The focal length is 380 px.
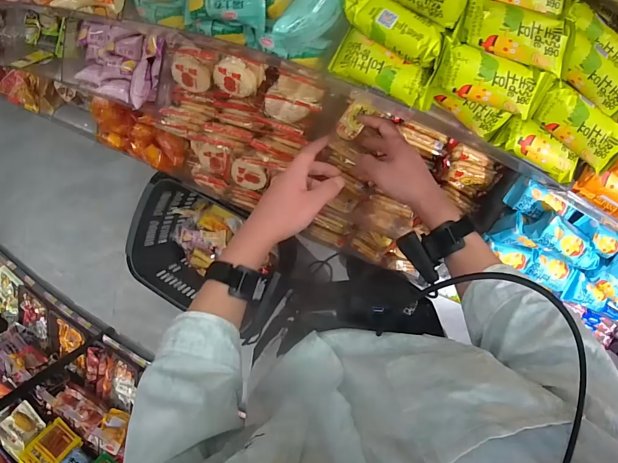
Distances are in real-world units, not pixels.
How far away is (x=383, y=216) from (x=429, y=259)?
0.361 metres

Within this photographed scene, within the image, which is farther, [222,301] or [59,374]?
[59,374]

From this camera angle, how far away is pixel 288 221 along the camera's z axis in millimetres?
432

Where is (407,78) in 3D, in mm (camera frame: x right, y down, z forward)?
(95, -153, 341)

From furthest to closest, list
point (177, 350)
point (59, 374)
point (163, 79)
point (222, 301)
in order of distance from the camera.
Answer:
point (59, 374) > point (163, 79) > point (222, 301) > point (177, 350)

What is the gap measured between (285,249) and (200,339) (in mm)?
699

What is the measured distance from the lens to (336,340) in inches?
15.78

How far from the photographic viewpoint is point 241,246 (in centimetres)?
41.3

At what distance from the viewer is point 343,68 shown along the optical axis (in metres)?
0.353

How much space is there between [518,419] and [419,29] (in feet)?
1.089

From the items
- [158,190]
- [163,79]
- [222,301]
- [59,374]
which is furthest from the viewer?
[59,374]

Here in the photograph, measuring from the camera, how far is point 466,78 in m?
0.301

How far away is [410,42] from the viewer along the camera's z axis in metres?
0.296

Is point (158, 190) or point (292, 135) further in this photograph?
point (158, 190)

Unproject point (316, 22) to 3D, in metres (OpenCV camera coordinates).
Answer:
(0.004, -0.198, 0.316)

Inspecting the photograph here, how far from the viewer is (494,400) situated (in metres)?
0.243

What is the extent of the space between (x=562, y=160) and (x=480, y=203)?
25.6cm

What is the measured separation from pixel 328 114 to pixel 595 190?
1.245 ft

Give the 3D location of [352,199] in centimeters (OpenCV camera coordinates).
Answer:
(7.1, -5.2, 61.6)

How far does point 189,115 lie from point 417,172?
1.297 ft

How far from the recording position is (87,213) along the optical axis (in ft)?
5.496

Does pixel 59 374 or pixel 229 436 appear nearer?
pixel 229 436

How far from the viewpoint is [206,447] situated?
1.112 ft
